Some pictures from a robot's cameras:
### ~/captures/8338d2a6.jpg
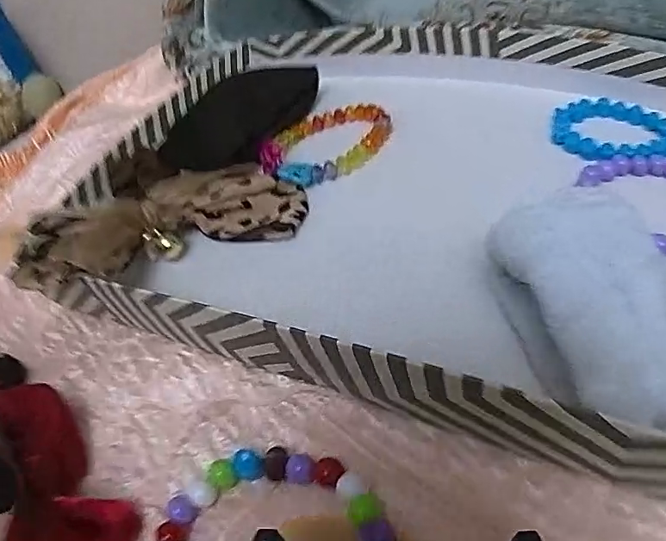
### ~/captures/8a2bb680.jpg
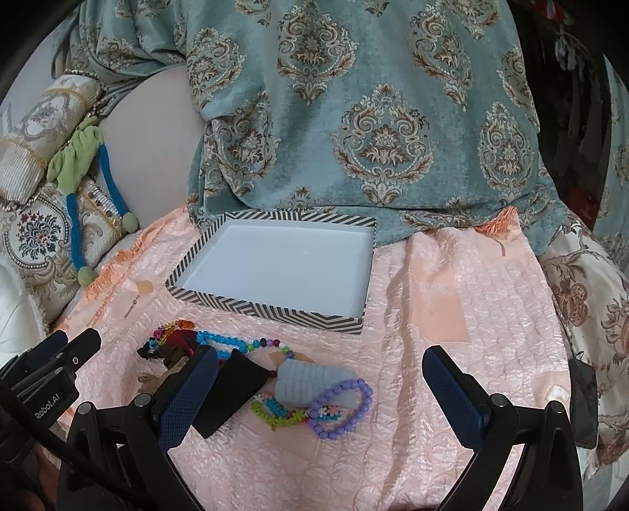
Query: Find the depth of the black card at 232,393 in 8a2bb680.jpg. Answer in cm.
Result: Approximately 22.9 cm
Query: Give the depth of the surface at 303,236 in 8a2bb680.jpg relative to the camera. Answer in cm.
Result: Approximately 46.3 cm
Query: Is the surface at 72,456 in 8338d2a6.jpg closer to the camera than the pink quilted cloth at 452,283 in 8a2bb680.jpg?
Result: Yep
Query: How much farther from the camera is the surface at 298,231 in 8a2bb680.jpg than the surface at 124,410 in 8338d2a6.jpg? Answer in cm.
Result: 28.5 cm
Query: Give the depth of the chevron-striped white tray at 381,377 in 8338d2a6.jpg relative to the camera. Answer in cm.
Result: Approximately 14.1 cm
